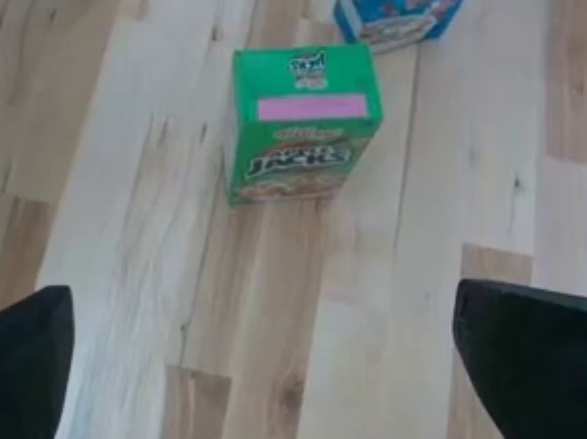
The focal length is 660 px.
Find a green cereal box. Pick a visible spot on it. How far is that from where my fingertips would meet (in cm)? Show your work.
Where the fingertips would meet: at (263, 315), depth ≈ 11.0 cm
Green cereal box: at (306, 94), depth ≈ 32.4 cm
Forward = object depth - fingertip depth = 32.4 - 11.0 = 21.4 cm
Right of the fingertips ≈ 4.1 cm
Down from the fingertips ≈ -7.2 cm
Distance = √(forward² + right² + down²) = √(21.4² + 4.1² + (-7.2)²) = 22.9 cm
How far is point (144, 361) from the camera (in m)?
0.399
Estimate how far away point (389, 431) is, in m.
0.390
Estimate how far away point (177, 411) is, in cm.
39.0
